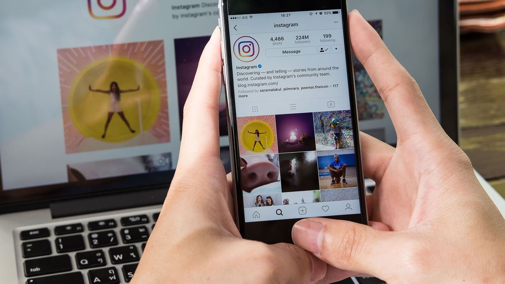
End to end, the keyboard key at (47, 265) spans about 1.0 inches.
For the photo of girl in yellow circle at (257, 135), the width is 0.8 inches.
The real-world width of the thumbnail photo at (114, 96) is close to 2.6 inches.
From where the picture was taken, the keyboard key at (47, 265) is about 14.6 inches away.
